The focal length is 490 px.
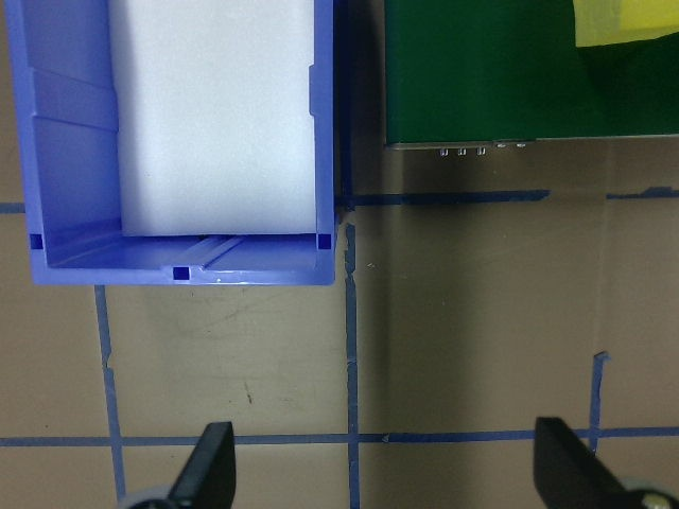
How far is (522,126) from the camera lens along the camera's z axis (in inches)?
14.50

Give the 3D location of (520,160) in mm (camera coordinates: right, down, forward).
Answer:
(160, -85, 444)

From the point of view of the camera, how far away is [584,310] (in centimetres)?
46.7

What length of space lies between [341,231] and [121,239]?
0.629ft

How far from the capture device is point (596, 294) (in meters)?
0.464

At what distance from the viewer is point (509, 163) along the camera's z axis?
0.444m

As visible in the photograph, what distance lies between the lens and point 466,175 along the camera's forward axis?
447 millimetres

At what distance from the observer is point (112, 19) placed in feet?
1.311

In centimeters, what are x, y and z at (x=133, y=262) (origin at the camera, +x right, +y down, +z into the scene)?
(-15.2, 0.5, 35.3)

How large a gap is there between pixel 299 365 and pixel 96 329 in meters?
0.204

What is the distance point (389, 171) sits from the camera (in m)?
0.449

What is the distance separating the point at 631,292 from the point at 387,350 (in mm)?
237

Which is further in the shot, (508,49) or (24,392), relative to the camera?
(24,392)

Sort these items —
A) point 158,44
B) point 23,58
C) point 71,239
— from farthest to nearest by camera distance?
point 158,44, point 71,239, point 23,58

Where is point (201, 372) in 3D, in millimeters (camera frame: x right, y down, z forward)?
(-142, 117, 490)

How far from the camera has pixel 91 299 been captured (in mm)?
479

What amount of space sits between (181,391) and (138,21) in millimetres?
342

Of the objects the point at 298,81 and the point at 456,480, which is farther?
the point at 456,480

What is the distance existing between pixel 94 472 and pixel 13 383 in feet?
0.408

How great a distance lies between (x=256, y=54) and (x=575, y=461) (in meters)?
0.380

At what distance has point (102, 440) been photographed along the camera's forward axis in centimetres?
50.7

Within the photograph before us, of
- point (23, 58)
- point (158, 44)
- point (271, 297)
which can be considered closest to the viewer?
point (23, 58)
